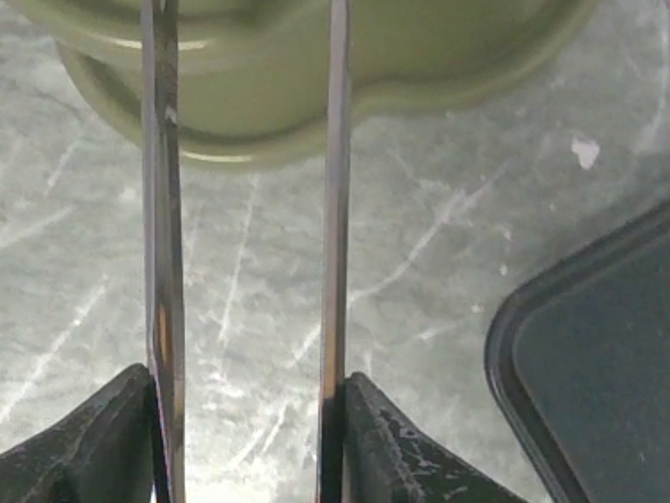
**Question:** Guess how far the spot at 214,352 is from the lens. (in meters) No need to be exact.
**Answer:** 0.35

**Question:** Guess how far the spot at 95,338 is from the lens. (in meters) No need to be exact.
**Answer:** 0.35

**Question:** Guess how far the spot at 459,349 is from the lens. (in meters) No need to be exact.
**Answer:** 0.35

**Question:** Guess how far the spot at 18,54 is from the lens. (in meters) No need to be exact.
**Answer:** 0.35

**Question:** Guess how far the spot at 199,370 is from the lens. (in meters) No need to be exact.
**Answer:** 0.35

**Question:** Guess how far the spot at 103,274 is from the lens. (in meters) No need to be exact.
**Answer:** 0.35

